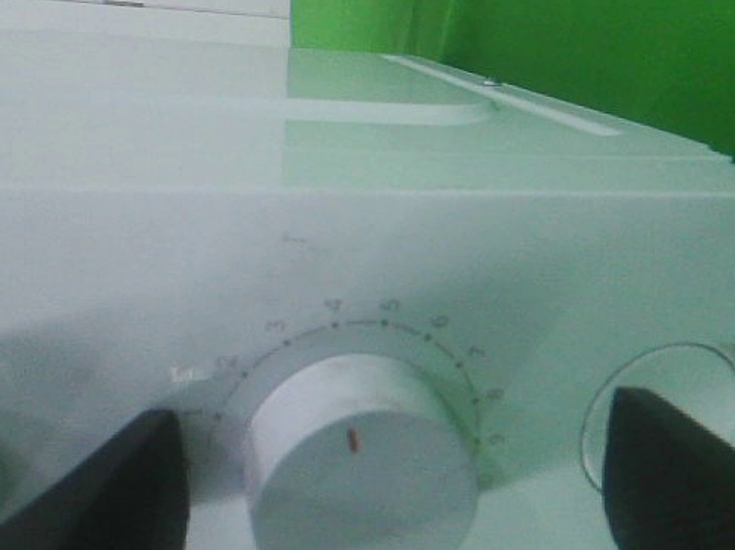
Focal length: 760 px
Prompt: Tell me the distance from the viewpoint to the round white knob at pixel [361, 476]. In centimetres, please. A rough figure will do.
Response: It's about 12 centimetres away.

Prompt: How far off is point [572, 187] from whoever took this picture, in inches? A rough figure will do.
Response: The depth is 5 inches.

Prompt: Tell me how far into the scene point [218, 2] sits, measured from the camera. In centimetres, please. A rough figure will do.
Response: 84 centimetres or so.

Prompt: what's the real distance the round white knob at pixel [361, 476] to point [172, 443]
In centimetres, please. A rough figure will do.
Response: The distance is about 3 centimetres.

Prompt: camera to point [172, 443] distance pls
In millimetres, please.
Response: 115 millimetres from the camera.

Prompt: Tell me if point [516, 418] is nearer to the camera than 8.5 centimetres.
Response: no

